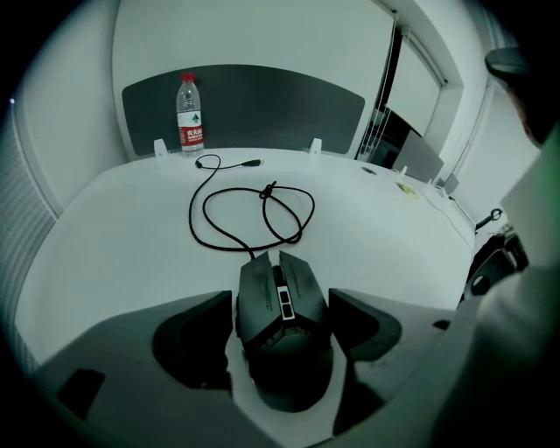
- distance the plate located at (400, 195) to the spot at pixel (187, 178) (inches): not in the image
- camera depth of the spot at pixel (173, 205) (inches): 6.7
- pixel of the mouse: (282, 337)
